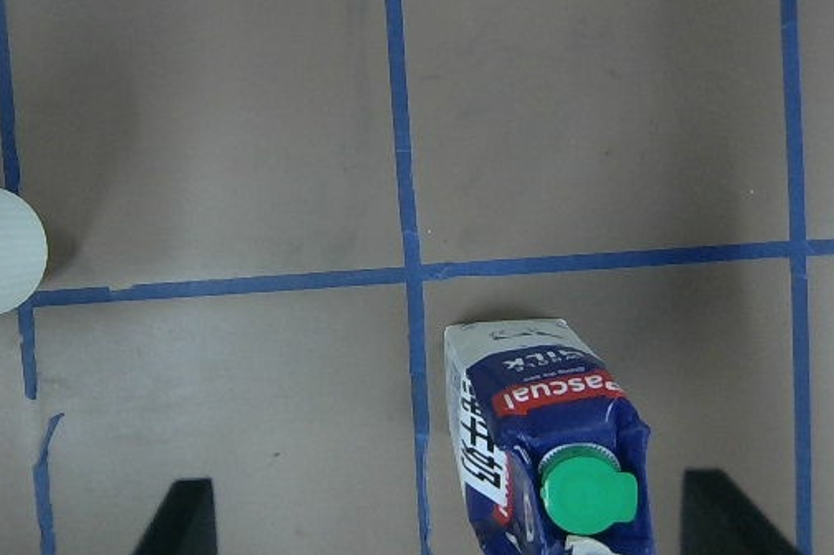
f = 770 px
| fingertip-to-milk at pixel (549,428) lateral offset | 51 millimeters right |
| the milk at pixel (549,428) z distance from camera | 300 millimeters |
